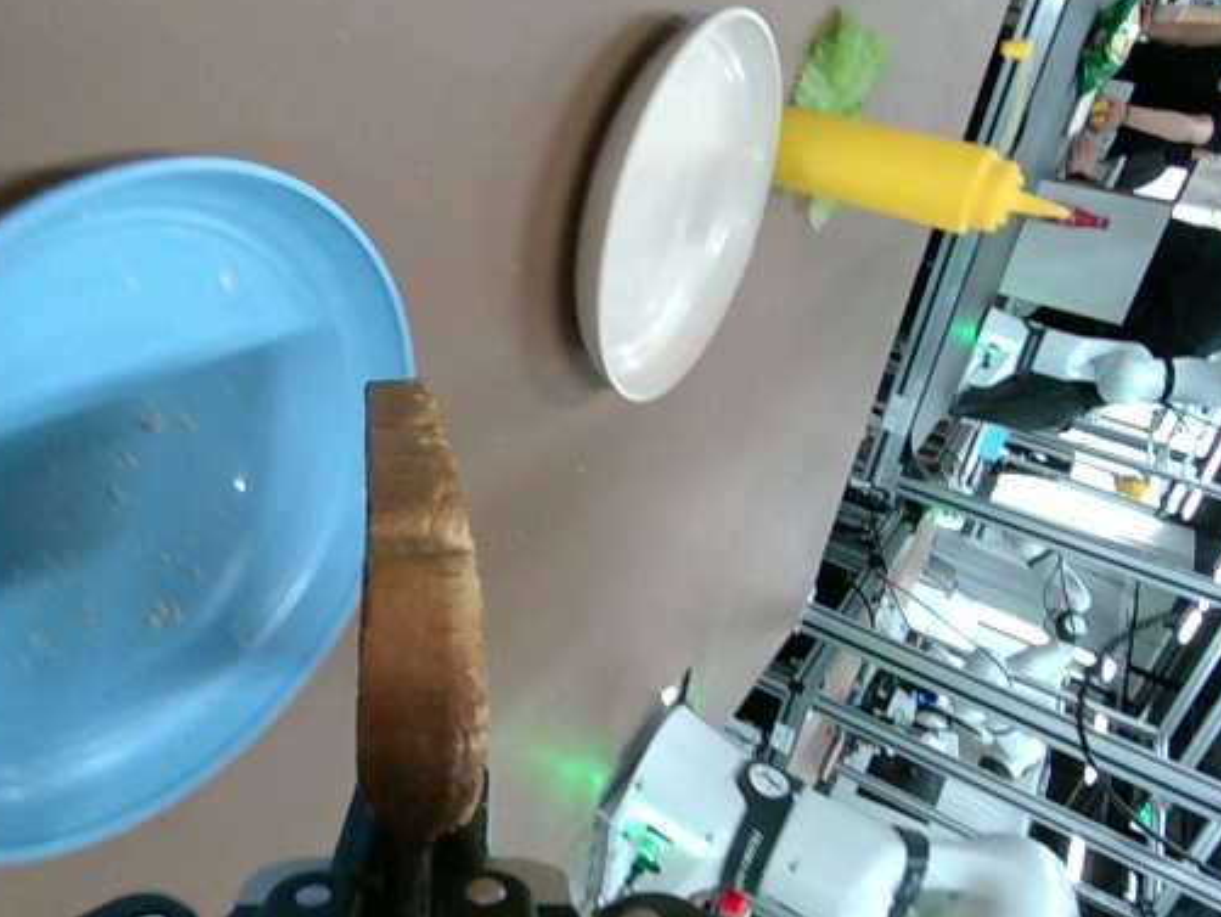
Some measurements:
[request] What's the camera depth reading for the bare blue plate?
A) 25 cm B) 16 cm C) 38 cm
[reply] A)
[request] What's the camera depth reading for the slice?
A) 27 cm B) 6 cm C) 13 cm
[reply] C)
